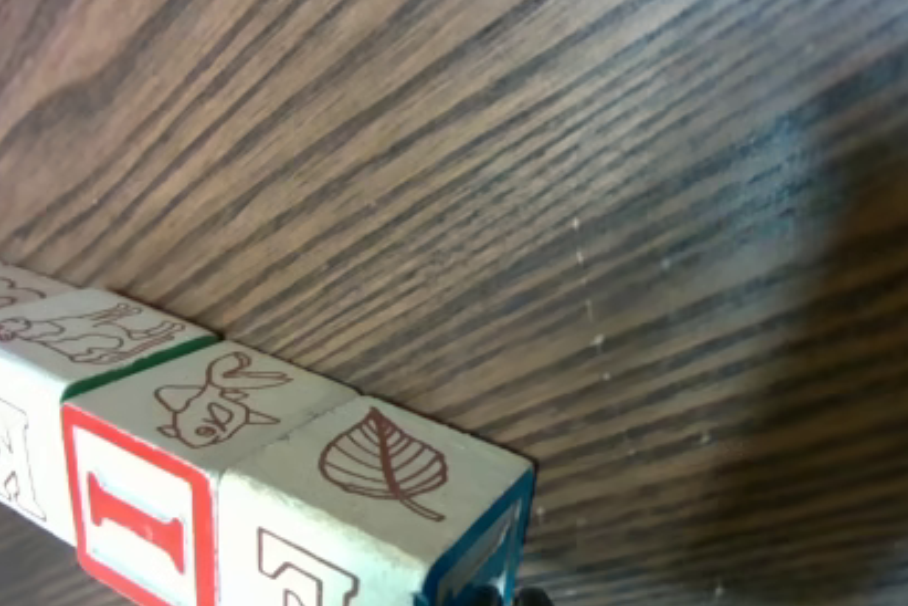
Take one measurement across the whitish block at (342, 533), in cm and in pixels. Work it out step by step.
Actual size ≈ 3.2 cm
Edges: (235, 467), (458, 605)
Size in pixels = √((458 − 235)² + (605 − 467)²) = 262 px
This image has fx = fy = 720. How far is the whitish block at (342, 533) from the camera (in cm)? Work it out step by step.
Distance = focal length × actual size ÷ size in pixels = 720 × 3.2 ÷ 262 = 8.8 cm
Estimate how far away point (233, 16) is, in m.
0.103
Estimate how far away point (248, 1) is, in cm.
10.1
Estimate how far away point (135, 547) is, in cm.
10.1
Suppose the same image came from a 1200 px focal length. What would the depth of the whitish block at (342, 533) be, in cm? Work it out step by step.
Distance = focal length × actual size ÷ size in pixels = 1200 × 3.2 ÷ 262 = 14.7 cm
